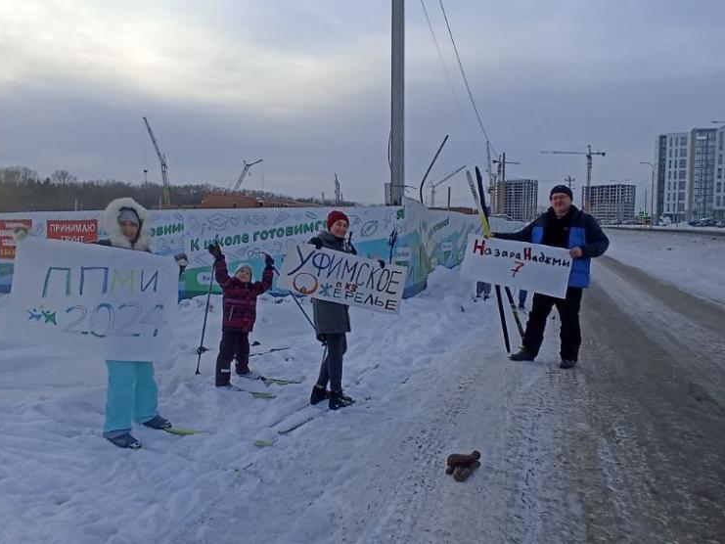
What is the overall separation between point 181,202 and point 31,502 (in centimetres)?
6861

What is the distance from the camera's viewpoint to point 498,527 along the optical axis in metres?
3.19

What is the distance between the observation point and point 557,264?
22.1 ft

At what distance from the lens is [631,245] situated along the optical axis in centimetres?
4506

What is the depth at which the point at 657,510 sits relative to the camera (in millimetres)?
3356

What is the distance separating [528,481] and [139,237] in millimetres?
3377

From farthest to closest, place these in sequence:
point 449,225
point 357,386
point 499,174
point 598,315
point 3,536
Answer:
point 499,174
point 449,225
point 598,315
point 357,386
point 3,536

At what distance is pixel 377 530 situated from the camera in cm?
318

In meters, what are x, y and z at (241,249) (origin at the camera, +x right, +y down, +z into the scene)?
(-2.60, -0.49, 12.38)

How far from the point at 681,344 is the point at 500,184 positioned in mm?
49897

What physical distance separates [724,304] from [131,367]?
12.2 meters

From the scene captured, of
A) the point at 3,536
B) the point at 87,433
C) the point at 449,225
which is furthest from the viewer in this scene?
the point at 449,225

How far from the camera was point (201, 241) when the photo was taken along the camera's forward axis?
12485mm

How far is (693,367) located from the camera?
21.7 feet

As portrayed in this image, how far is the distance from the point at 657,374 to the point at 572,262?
148 cm

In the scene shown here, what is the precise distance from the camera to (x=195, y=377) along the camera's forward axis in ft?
20.7

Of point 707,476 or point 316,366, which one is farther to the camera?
point 316,366

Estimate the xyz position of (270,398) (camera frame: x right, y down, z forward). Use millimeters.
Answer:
(-872, 1199, 5475)

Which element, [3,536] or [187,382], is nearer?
[3,536]

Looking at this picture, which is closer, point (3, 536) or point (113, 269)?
point (3, 536)

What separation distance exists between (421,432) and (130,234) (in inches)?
110

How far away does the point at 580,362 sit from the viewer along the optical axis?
6.86 meters

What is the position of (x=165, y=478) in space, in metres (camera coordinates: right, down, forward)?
(-1.28, 1.34, 3.73)
